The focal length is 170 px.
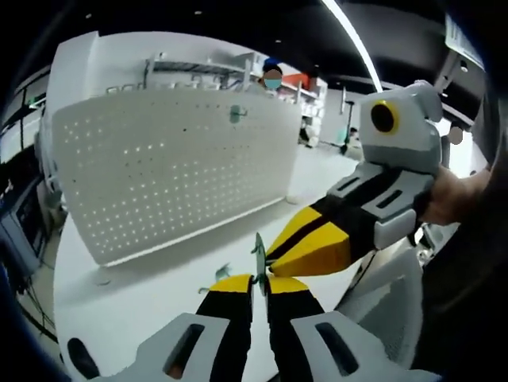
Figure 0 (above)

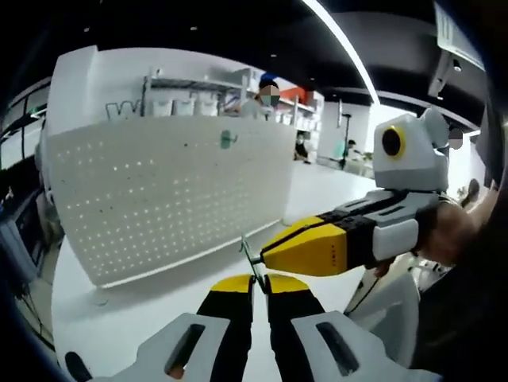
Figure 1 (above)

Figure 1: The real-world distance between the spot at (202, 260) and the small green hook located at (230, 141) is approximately 0.326 metres.
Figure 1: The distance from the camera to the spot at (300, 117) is 3.915 metres.
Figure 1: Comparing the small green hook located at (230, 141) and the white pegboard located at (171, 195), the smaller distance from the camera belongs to the white pegboard.
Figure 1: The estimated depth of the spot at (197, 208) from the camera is 0.394 metres.
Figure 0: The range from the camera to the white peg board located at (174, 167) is 0.330 metres.
